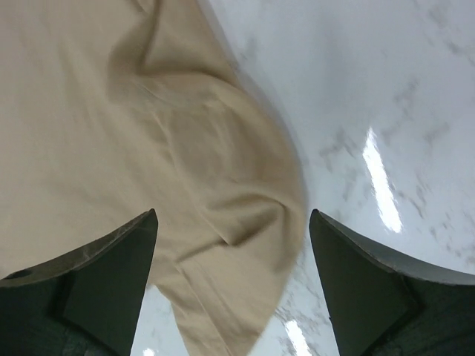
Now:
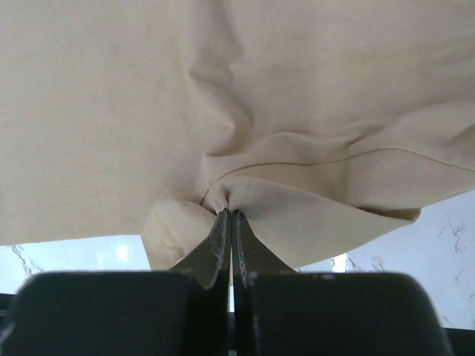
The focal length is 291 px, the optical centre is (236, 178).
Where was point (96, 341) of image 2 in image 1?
on the gripper
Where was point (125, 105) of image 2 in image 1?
hidden
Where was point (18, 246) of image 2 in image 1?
out of view
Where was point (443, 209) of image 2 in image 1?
hidden
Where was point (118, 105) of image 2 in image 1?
hidden
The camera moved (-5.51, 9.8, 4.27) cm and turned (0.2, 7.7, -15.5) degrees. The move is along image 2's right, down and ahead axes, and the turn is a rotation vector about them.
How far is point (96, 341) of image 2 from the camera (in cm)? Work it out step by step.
In image 1: it moves with the camera, so can't triangulate
Estimated depth ≈ 3.0 cm
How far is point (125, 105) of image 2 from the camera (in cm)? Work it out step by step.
In image 1: hidden, so can't triangulate
Estimated depth ≈ 22.5 cm
